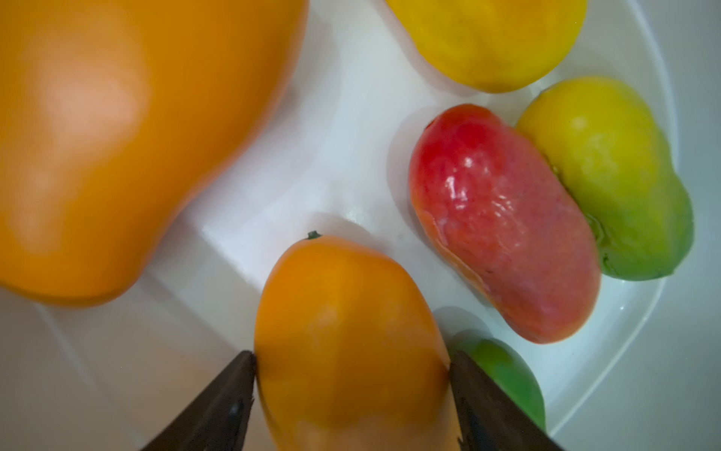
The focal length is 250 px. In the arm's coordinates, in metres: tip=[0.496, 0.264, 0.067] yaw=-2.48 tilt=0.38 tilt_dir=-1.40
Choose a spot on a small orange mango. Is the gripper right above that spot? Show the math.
Small orange mango: at (342, 305)
Where the gripper would land: (354, 364)
Offset right in the picture ≈ -0.006 m
Offset up in the picture ≈ 0.026 m
Picture right, in the arm's axes = (cos(yaw), sin(yaw)) = (cos(-2.48), sin(-2.48)) = (-0.789, -0.614)
Picture up, in the arm's axes = (-sin(yaw), cos(yaw)) = (0.614, -0.789)
Move = offset right × picture right + offset up × picture up = -0.006 × (-0.789, -0.614) + 0.026 × (0.614, -0.789) = (0.021, -0.017) m
Target = tip + move = (0.496, 0.264) + (0.021, -0.017) = (0.517, 0.247) m
Distance to move = √(0.021² + (-0.017)²) = 0.027 m
Lined up (within 0.02 m)? 0.027 ≥ 0.02, so no
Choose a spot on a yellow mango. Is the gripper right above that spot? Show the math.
Yellow mango: at (487, 34)
Where the gripper would land: (354, 364)
Offset right in the picture ≈ 0.049 m
Offset up in the picture ≈ 0.115 m
Picture right, in the arm's axes = (cos(yaw), sin(yaw)) = (cos(-2.48), sin(-2.48)) = (-0.789, -0.614)
Picture up, in the arm's axes = (-sin(yaw), cos(yaw)) = (0.614, -0.789)
Move = offset right × picture right + offset up × picture up = 0.049 × (-0.789, -0.614) + 0.115 × (0.614, -0.789) = (0.032, -0.121) m
Target = tip + move = (0.496, 0.264) + (0.032, -0.121) = (0.528, 0.143) m
Distance to move = √(0.032² + (-0.121)²) = 0.125 m
Lined up (within 0.02 m)? 0.125 ≥ 0.02, so no
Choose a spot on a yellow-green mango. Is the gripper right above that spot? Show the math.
Yellow-green mango: at (609, 175)
Where the gripper would land: (354, 364)
Offset right in the picture ≈ 0.107 m
Offset up in the picture ≈ 0.067 m
Picture right, in the arm's axes = (cos(yaw), sin(yaw)) = (cos(-2.48), sin(-2.48)) = (-0.789, -0.614)
Picture up, in the arm's axes = (-sin(yaw), cos(yaw)) = (0.614, -0.789)
Move = offset right × picture right + offset up × picture up = 0.107 × (-0.789, -0.614) + 0.067 × (0.614, -0.789) = (-0.043, -0.119) m
Target = tip + move = (0.496, 0.264) + (-0.043, -0.119) = (0.453, 0.145) m
Distance to move = √((-0.043)² + (-0.119)²) = 0.127 m
Lined up (within 0.02 m)? 0.127 ≥ 0.02, so no
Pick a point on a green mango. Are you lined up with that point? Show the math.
Green mango: at (507, 374)
Where the gripper would land: (354, 364)
Offset right in the picture ≈ 0.075 m
Offset up in the picture ≈ -0.019 m
Picture right, in the arm's axes = (cos(yaw), sin(yaw)) = (cos(-2.48), sin(-2.48)) = (-0.789, -0.614)
Picture up, in the arm's axes = (-sin(yaw), cos(yaw)) = (0.614, -0.789)
Move = offset right × picture right + offset up × picture up = 0.075 × (-0.789, -0.614) + (-0.019) × (0.614, -0.789) = (-0.071, -0.031) m
Target = tip + move = (0.496, 0.264) + (-0.071, -0.031) = (0.425, 0.233) m
Distance to move = √((-0.071)² + (-0.031)²) = 0.077 m
Lined up (within 0.02 m)? 0.077 ≥ 0.02, so no
